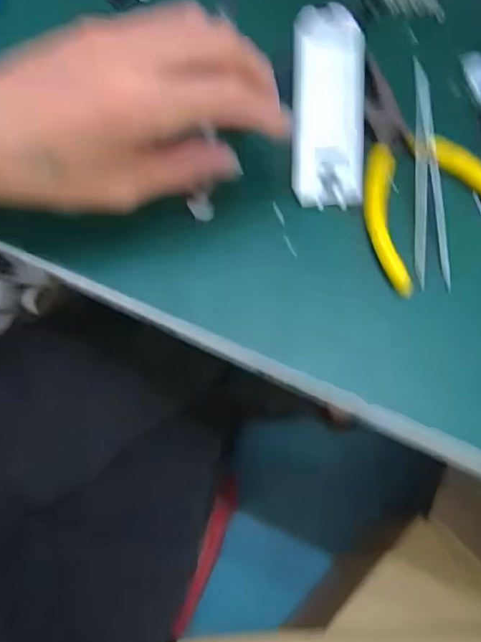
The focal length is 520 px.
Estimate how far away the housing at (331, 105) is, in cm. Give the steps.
Edges: (330, 3), (326, 206)
Physical size: about 11.5 cm
Size in pixels = sqrt((330 - 326)^2 + (206 - 3)^2) = 203 px
Distance = focal length * physical size / size in pixels = 520 * 11.5 / 203 = 29.5 cm
